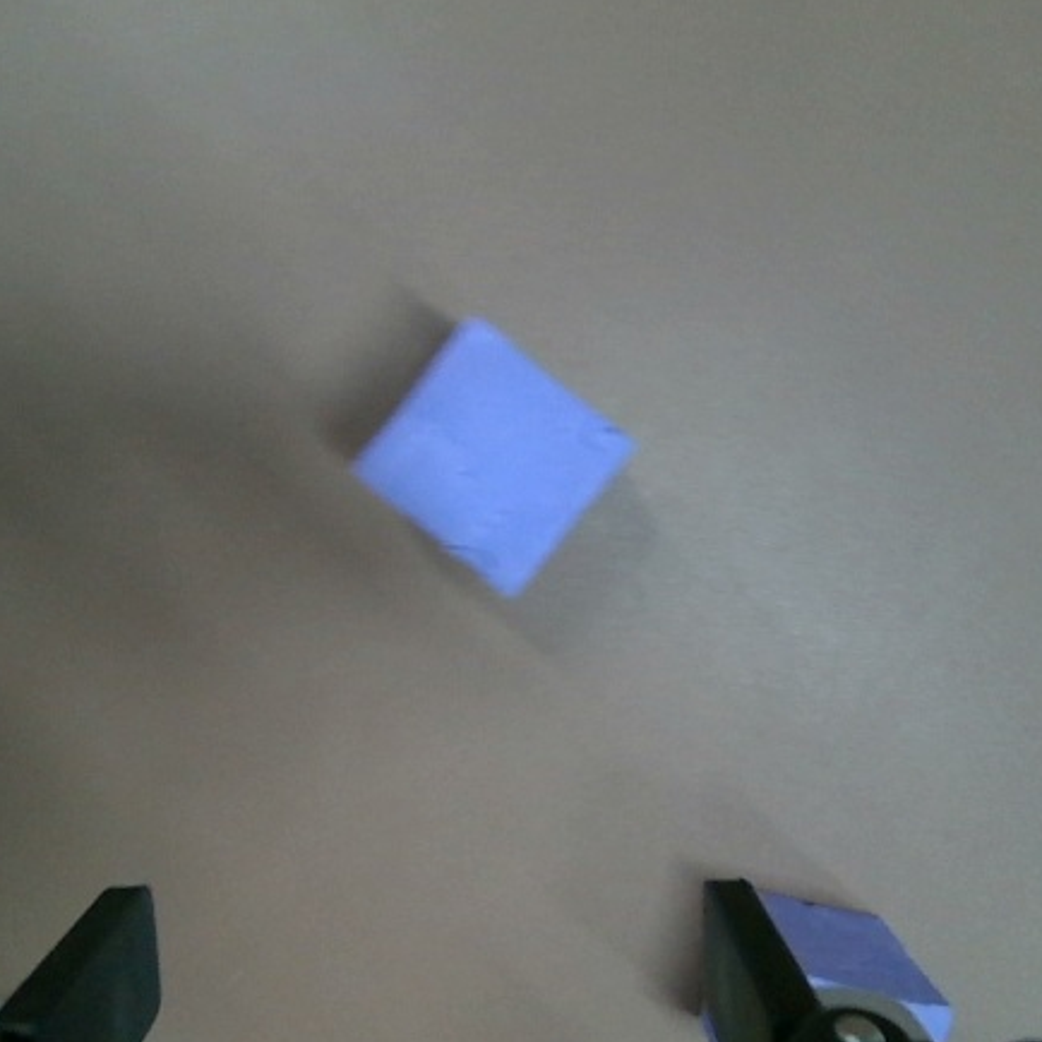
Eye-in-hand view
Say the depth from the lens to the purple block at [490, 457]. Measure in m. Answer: About 0.277 meters.
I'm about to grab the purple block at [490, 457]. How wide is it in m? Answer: About 0.062 meters.
